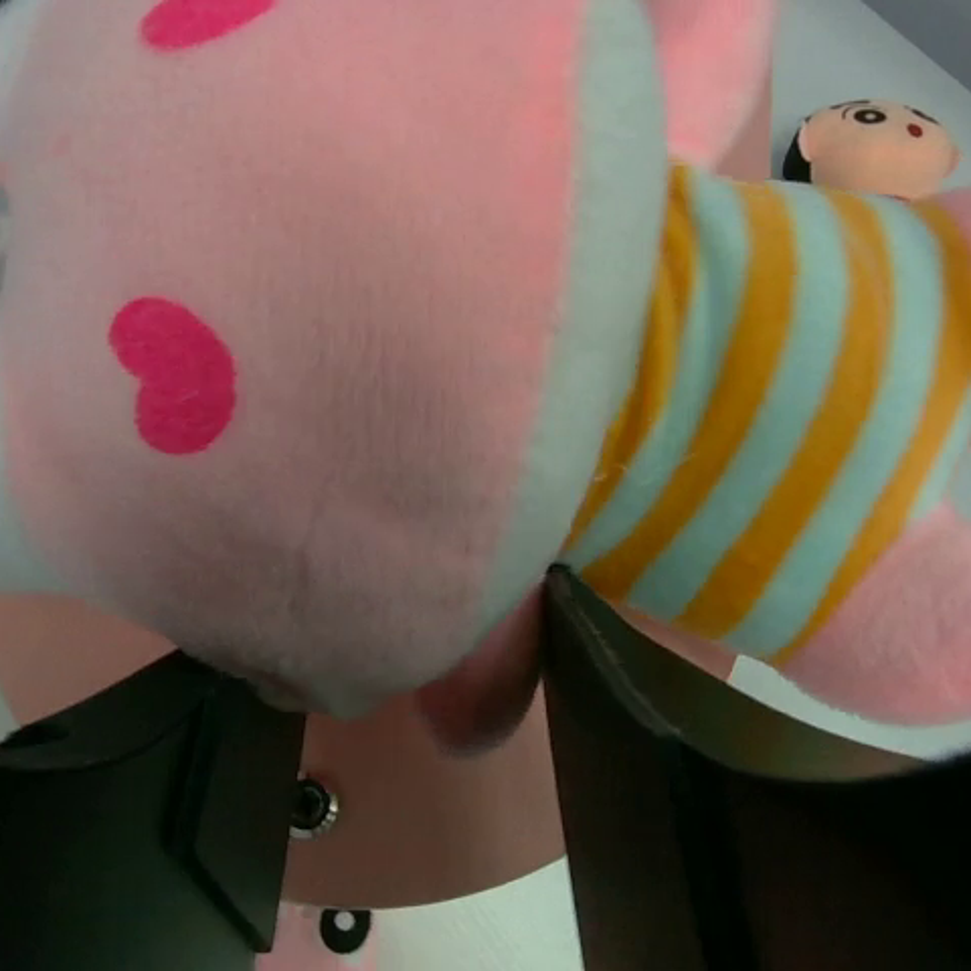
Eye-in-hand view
Operator: The pink stuffed toy located at <379, 324>: nearer than 15cm to the end effector's fingertips?
(A) No (B) Yes
Robot: (B)
